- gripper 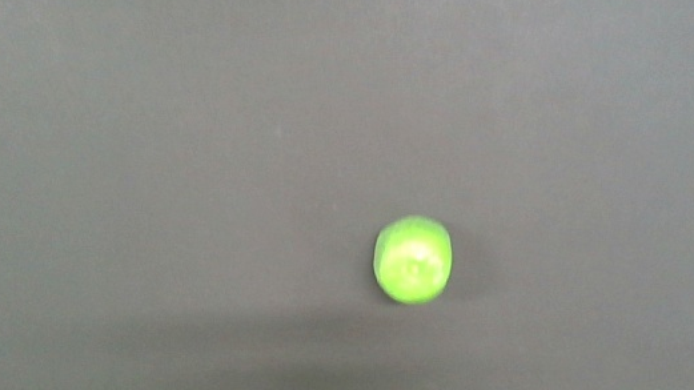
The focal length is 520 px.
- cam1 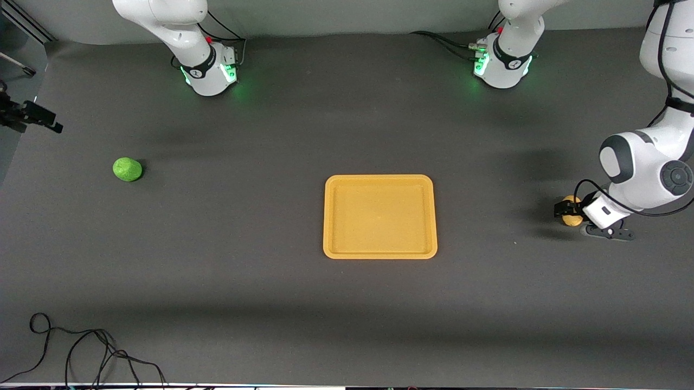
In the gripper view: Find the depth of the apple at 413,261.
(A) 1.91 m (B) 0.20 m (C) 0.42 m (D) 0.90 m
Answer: C
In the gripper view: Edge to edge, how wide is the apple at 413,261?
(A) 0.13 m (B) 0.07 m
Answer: B
